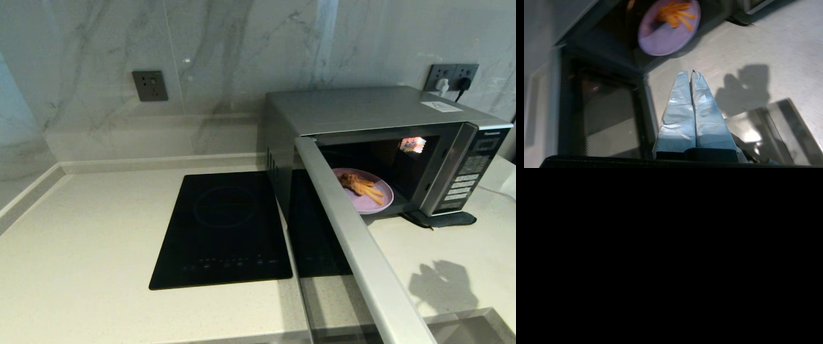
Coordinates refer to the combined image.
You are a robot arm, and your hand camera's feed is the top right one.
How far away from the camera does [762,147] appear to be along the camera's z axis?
0.34m

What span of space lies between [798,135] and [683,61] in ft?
1.11

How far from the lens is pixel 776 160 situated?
1.046 ft

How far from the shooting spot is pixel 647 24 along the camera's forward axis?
477 millimetres

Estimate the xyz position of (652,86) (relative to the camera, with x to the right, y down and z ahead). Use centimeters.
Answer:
(-7.5, 0.7, 51.6)

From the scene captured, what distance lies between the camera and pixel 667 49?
1.402 feet

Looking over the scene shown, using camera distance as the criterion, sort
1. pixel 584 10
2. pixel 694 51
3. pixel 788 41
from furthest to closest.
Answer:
pixel 694 51, pixel 788 41, pixel 584 10

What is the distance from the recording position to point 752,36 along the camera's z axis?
38.9 cm

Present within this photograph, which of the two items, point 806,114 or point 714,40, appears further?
point 714,40

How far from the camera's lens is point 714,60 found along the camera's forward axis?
42.7 cm

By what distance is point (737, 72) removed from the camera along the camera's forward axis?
15.39 inches

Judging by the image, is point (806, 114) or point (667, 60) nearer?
point (806, 114)

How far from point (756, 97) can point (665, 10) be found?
35.4 centimetres

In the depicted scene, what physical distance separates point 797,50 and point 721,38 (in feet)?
0.59

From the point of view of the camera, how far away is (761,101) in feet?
1.15

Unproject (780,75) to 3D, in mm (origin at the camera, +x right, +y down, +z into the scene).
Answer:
(247, -22, 342)

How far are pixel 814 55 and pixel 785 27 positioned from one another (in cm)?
9.1
